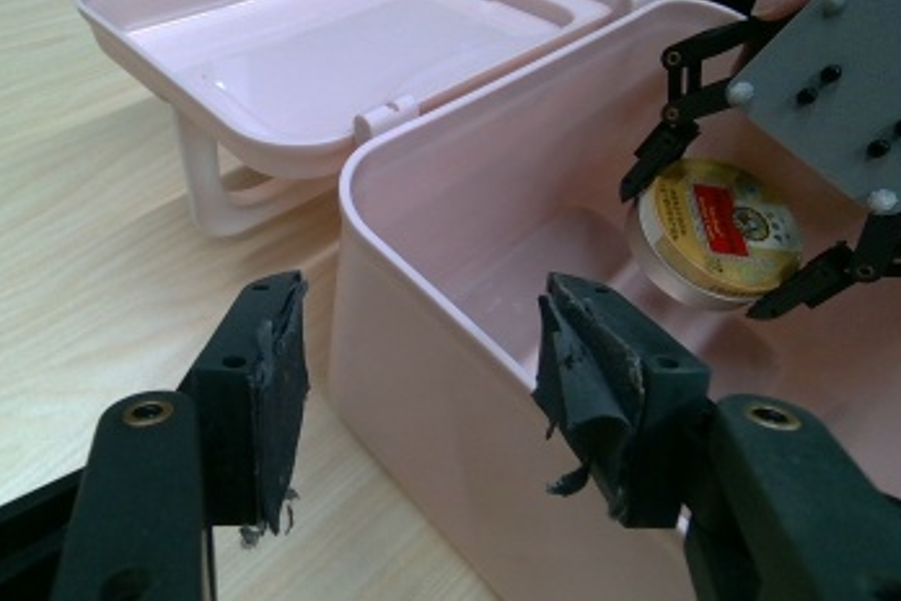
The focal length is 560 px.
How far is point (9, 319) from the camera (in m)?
0.252
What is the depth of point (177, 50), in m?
0.243
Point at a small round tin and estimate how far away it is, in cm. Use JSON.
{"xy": [710, 226], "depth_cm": 24.0}
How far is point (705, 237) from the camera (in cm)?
23.7
